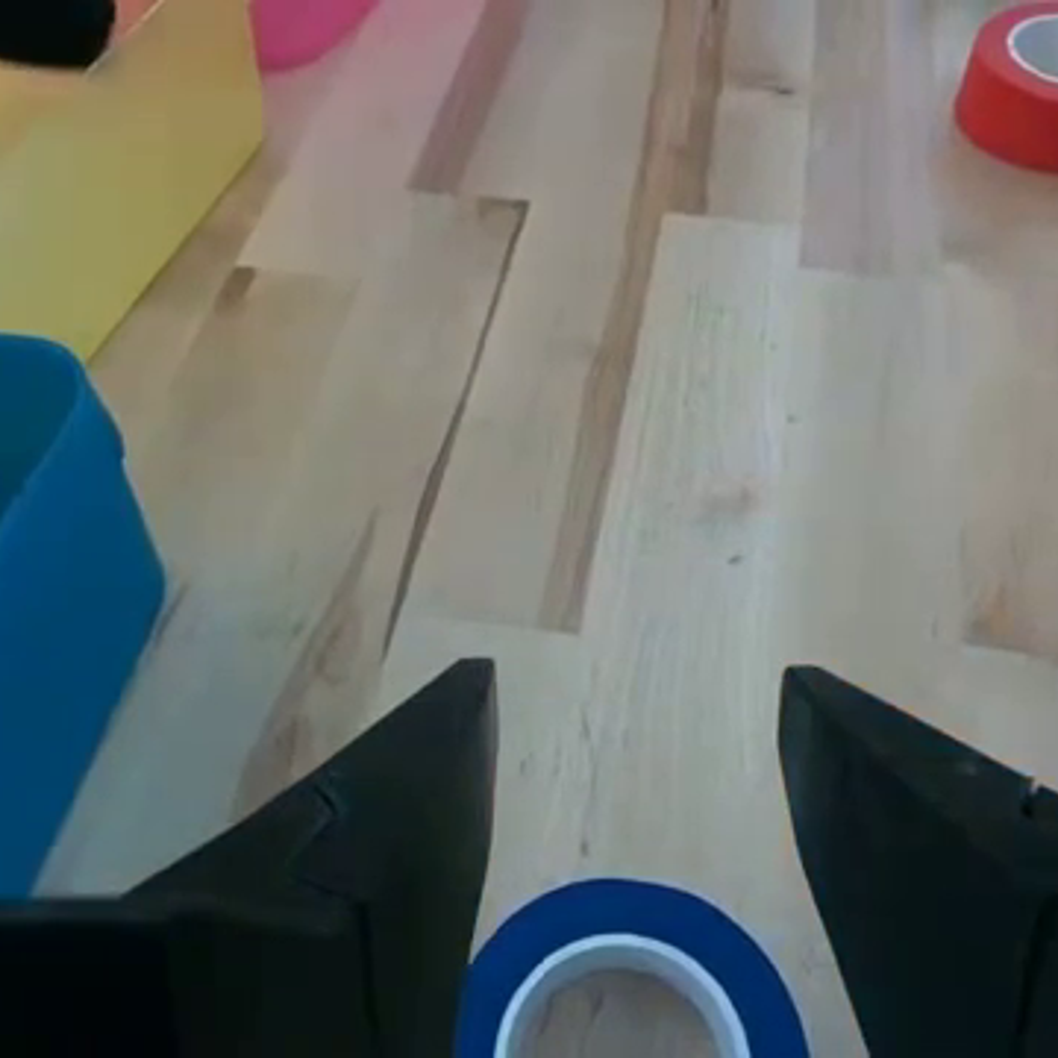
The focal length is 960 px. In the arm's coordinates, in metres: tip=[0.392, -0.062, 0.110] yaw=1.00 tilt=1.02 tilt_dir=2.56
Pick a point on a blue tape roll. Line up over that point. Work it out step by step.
Blue tape roll: pixel (627, 985)
Spot straight below the gripper: (607, 907)
Error right in the picture ~ 0.004 m
Error up in the picture ~ -0.008 m
Picture right, in the arm's axes = (cos(yaw), sin(yaw)) = (cos(1.00), sin(1.00)) = (0.540, 0.841)
Picture up, in the arm's axes = (-sin(yaw), cos(yaw)) = (-0.841, 0.540)
Move = error right * picture right + error up * picture up = 0.004 * (0.540, 0.841) + (-0.008) * (-0.841, 0.540) = (0.009, -0.001) m
Goal = tip + move = (0.392, -0.062) + (0.009, -0.001) = (0.401, -0.063) m
Length of the move = sqrt(0.009**2 + (-0.001)**2) = 0.009 m
Lined up before the move (within 0.02 m)? 0.009 < 0.02, so yes
